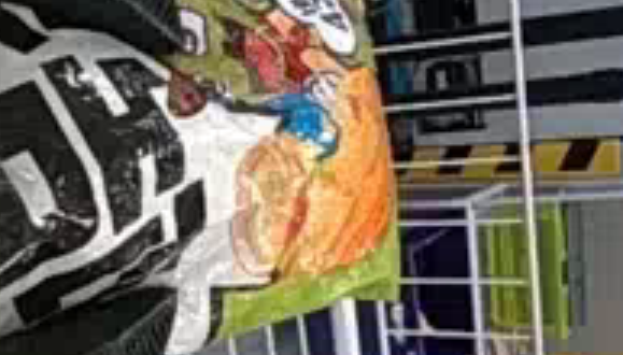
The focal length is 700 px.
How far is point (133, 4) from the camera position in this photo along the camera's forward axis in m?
0.17

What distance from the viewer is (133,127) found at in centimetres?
17.5

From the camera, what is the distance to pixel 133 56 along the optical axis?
0.18 m

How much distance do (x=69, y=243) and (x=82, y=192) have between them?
12 mm

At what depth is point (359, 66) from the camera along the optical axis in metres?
0.25

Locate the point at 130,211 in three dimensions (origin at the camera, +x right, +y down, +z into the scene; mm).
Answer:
(-42, 8, 175)

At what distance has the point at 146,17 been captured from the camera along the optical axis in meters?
0.17

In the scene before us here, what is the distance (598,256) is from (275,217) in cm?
182.4

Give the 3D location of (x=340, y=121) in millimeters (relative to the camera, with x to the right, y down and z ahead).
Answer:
(10, -18, 227)

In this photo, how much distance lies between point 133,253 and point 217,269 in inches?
1.38

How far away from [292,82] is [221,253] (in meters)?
0.06

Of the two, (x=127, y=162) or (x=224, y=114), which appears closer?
(x=127, y=162)

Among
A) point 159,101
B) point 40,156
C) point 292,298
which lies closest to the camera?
point 40,156

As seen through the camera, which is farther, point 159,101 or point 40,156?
point 159,101

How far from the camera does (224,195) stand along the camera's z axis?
0.20 metres

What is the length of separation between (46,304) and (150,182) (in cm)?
3.6

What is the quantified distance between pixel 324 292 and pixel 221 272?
0.06 m

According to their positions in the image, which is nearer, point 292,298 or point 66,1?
point 66,1

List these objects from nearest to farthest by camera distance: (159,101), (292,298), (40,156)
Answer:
(40,156) < (159,101) < (292,298)

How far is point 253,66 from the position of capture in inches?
8.21

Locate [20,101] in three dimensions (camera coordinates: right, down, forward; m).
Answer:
(-0.059, -0.016, 0.155)

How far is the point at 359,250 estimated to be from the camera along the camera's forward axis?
254 mm

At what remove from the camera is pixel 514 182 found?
1923 mm
